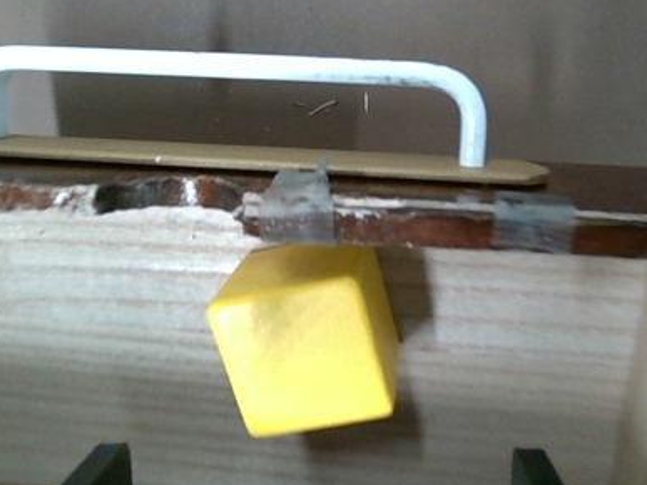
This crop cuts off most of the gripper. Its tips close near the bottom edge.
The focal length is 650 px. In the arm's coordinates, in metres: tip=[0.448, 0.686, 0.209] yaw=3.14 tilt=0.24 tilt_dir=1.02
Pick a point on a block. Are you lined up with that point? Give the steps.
Block: pixel (303, 338)
Spot straight below the gripper: (351, 375)
Error right in the picture ≈ -0.015 m
Error up in the picture ≈ 0.013 m
Picture right, in the arm's axes = (cos(yaw), sin(yaw)) = (cos(3.14), sin(3.14)) = (-1.000, 0.002)
Picture up, in the arm's axes = (-sin(yaw), cos(yaw)) = (-0.002, -1.000)
Move = error right × picture right + error up × picture up = -0.015 × (-1.000, 0.002) + 0.013 × (-0.002, -1.000) = (0.015, -0.013) m
Target = tip + move = (0.448, 0.686) + (0.015, -0.013) = (0.463, 0.673) m
Distance to move = √(0.015² + (-0.013)²) = 0.01985 m
Lined up (within 0.02 m)? 0.01985 < 0.02, so yes
